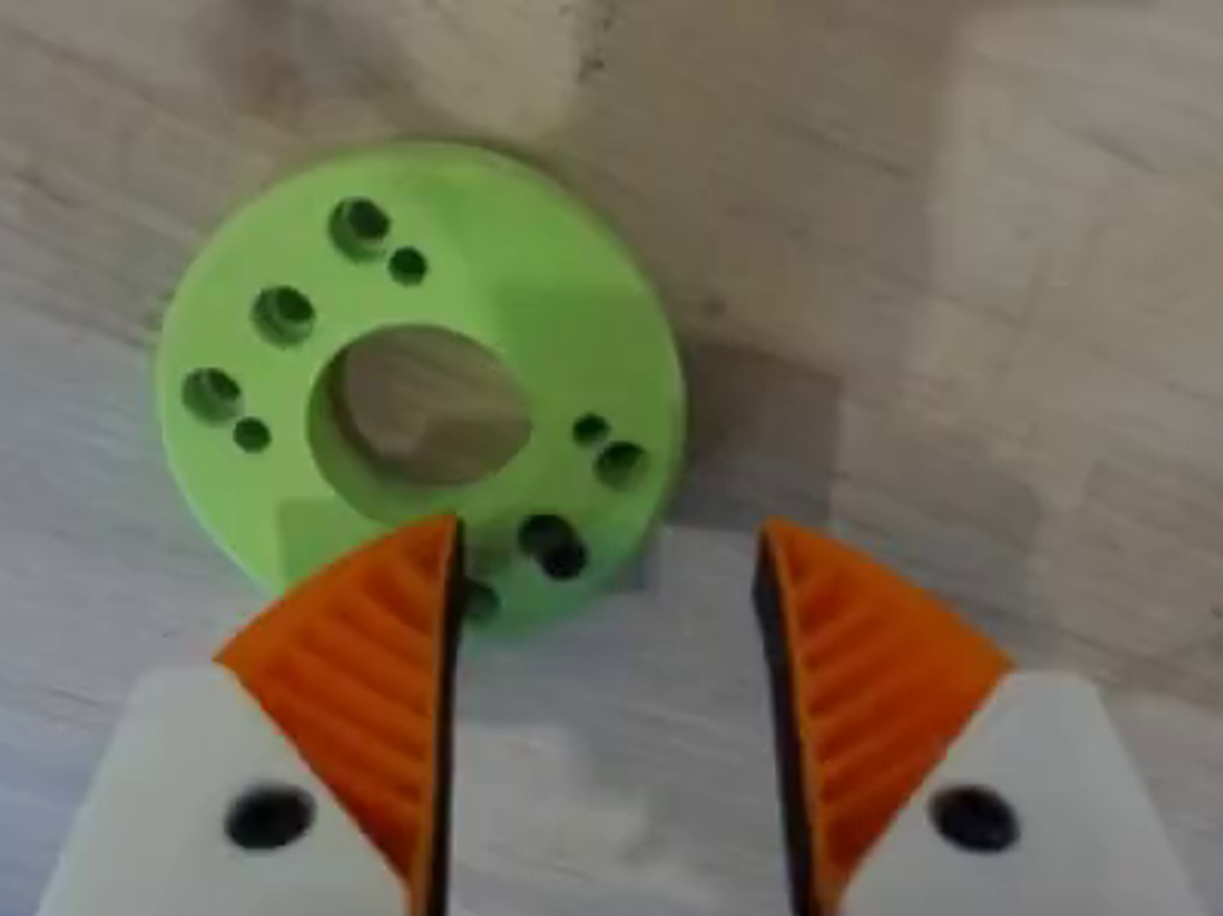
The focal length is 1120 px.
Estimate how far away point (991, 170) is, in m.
0.187
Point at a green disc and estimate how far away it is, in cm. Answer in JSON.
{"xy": [418, 234], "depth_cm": 17.3}
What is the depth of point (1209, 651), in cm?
23.4
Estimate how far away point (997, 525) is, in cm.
22.0
